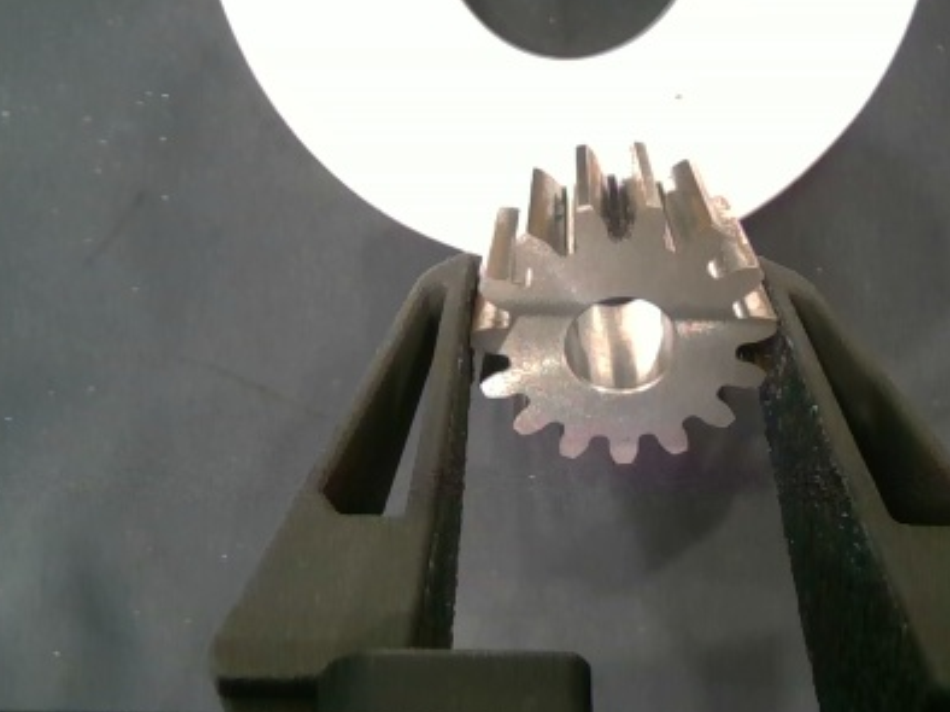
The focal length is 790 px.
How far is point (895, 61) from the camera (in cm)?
16.6
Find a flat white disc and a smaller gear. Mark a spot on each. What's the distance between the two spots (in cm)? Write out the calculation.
Flat white disc: pixel (329, 44), depth ≈ 15.8 cm
Smaller gear: pixel (623, 322), depth ≈ 11.3 cm
Gap in the image plane ≈ 7.8 cm
Depth gap = 15.8 - 11.3 = 4.5 cm
Straight-line distance = sqrt(gap in the image plane^2 + depth gap^2) = sqrt(7.8^2 + 4.5^2) = 9.0 cm
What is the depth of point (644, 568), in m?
0.22
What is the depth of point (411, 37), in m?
0.16
